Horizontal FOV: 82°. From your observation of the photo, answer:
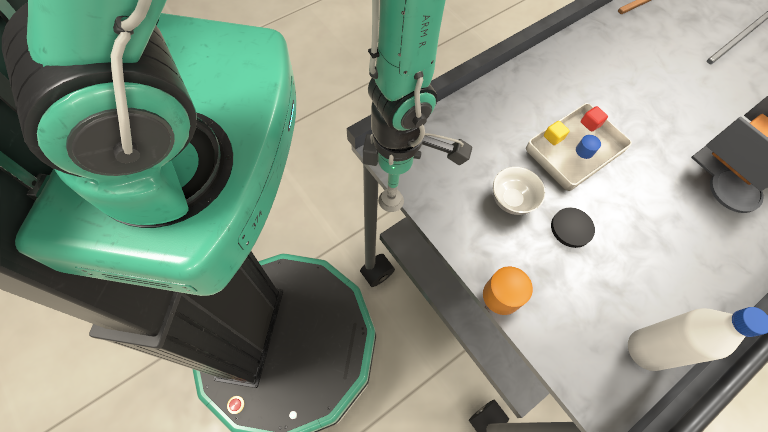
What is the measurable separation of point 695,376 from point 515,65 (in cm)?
71.5

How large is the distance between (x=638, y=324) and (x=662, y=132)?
44.4cm

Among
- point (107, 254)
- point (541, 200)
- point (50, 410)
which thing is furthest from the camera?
point (50, 410)

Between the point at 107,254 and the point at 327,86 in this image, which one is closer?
the point at 107,254

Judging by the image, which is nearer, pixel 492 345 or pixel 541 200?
pixel 541 200

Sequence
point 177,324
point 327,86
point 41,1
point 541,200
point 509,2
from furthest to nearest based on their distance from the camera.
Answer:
point 509,2
point 327,86
point 541,200
point 177,324
point 41,1

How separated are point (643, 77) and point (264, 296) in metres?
1.100

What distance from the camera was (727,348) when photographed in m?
0.589

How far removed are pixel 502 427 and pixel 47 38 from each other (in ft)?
4.237

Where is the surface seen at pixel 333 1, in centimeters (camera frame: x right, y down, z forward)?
(-26.4, -112.3, 231.8)

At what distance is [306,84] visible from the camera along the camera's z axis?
207.5 centimetres

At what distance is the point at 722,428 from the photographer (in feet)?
4.915

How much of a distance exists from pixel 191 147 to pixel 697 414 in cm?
78.8

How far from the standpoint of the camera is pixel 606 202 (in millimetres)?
885

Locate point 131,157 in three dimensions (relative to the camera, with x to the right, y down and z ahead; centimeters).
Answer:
(-17.8, -4.1, 31.2)

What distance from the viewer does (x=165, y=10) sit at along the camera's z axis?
7.384 ft

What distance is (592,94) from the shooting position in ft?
3.291

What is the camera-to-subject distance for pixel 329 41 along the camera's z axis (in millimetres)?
2196

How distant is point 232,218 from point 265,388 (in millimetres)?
1014

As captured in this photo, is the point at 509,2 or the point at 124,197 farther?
the point at 509,2

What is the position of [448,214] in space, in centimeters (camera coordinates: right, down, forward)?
(12.6, -0.3, 86.2)

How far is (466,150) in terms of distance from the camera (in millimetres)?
594

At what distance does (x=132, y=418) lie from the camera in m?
1.454
